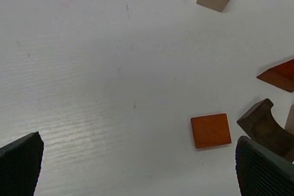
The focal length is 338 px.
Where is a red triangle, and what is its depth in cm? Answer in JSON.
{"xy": [289, 72], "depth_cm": 33.3}
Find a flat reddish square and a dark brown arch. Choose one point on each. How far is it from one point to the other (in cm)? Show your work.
Flat reddish square: pixel (210, 131), depth ~ 32.2 cm
Dark brown arch: pixel (271, 134), depth ~ 33.6 cm
Difference across the image ~ 6.3 cm
Depth difference = 33.6 - 32.2 = 1.4 cm
Distance = sqrt(difference across the image**2 + depth difference**2) = sqrt(6.3**2 + 1.4**2) = 6.5 cm
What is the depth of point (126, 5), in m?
0.357
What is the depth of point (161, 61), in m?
0.349
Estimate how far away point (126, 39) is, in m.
0.349
